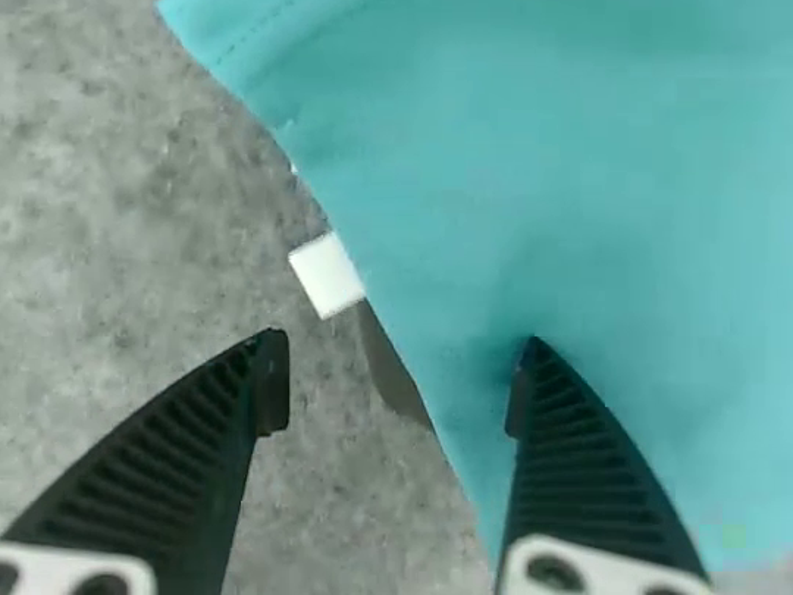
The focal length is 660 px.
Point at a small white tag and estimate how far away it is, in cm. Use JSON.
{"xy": [326, 275], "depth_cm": 15.9}
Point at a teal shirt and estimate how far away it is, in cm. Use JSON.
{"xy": [514, 110], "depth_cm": 12.8}
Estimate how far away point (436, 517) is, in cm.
19.5
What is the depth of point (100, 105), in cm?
14.6
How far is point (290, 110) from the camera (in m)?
0.123
